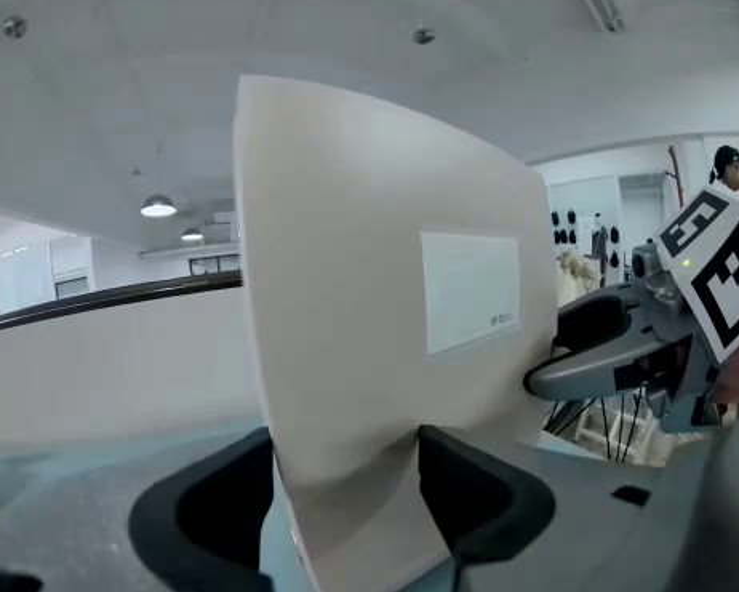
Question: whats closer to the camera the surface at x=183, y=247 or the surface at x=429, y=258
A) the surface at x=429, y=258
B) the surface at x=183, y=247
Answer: A

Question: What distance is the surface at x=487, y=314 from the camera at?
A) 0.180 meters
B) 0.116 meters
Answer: B

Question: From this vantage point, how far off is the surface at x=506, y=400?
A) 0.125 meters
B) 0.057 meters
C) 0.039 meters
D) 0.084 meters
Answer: A

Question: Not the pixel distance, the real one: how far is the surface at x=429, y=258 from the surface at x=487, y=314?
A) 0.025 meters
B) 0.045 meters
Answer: B

